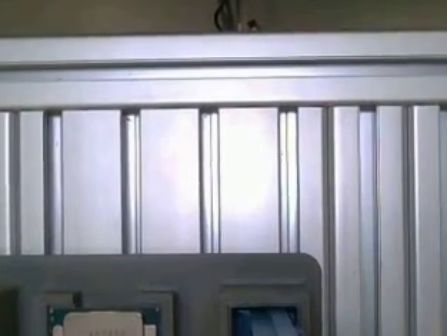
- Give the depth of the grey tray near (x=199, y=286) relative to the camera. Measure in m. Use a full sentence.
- The grey tray near (x=199, y=286) has a depth from the camera of 0.269 meters.
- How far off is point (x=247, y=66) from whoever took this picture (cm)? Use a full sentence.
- In this image, the depth of point (x=247, y=66) is roughly 28.8 centimeters.
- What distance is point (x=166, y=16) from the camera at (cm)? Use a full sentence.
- From the viewpoint of this photo, point (x=166, y=16) is 115.8 centimeters away.
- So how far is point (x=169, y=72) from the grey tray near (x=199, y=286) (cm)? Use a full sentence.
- The vector from point (x=169, y=72) to the grey tray near (x=199, y=286) has a length of 10.8 centimeters.
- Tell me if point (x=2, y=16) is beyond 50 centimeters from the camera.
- yep
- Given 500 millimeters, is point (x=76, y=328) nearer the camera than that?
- yep
